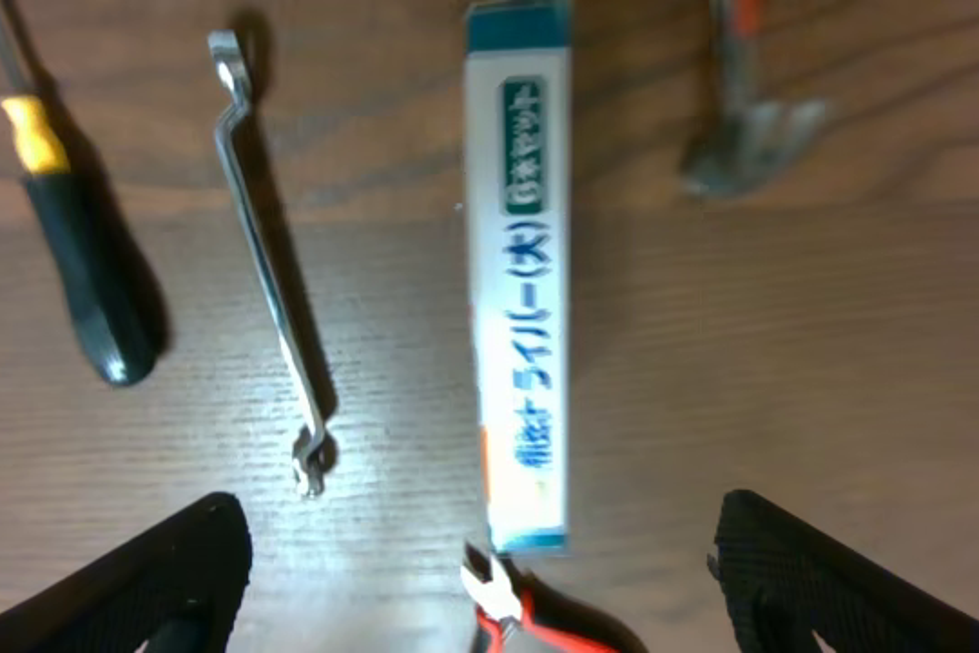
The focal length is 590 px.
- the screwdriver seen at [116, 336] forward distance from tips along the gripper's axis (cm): 11
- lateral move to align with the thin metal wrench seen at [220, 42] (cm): left: 8
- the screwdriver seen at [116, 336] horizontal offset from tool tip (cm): left: 12
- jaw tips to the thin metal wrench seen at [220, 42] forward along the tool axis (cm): 13
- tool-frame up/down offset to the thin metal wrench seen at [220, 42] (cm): up: 8
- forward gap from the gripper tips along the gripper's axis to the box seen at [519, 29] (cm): 6
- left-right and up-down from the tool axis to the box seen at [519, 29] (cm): right: 1 and up: 8
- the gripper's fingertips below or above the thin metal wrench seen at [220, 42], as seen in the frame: below
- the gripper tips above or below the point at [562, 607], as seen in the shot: above
